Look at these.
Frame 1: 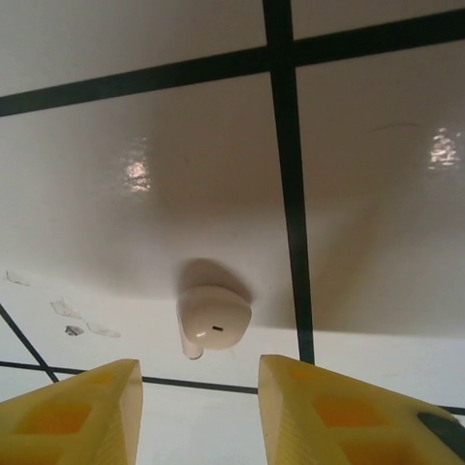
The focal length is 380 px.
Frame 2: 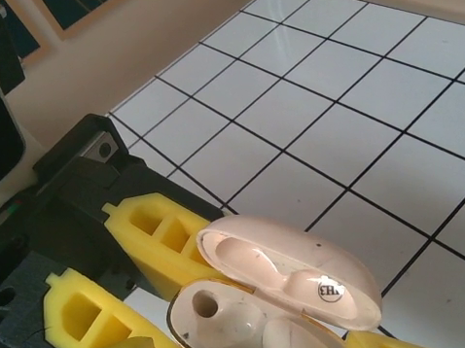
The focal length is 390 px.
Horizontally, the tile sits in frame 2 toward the right.
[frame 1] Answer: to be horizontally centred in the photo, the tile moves right.
